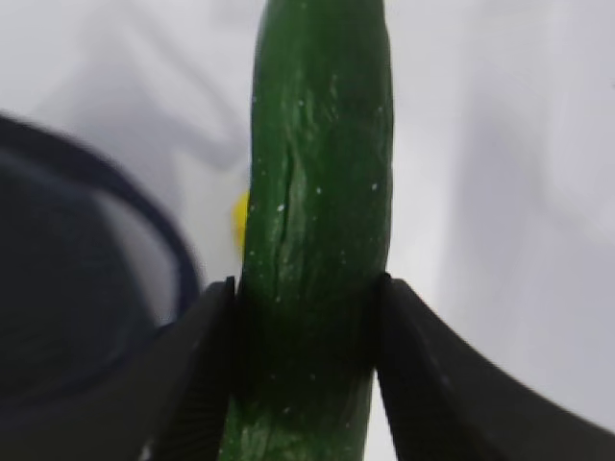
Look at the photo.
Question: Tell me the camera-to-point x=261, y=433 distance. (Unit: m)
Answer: 0.107 m.

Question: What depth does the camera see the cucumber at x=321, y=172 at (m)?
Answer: 0.100 m.

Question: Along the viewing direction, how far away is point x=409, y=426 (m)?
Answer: 0.091 m.

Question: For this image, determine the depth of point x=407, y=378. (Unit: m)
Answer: 0.091 m.

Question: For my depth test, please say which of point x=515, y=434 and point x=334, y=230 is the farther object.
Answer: Point x=334, y=230.

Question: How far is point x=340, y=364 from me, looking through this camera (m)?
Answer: 0.106 m.

